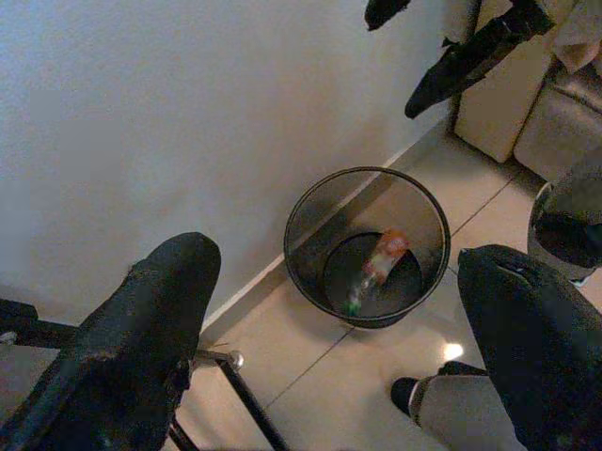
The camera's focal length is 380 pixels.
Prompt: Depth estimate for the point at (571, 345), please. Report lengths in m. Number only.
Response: 0.062

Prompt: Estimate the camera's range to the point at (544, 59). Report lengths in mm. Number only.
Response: 597

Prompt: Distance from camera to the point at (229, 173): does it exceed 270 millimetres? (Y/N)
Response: Y.

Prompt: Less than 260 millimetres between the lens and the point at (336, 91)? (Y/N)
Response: N.

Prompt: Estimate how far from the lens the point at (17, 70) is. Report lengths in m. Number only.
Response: 0.285

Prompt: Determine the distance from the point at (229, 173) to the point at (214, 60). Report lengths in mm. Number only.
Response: 164

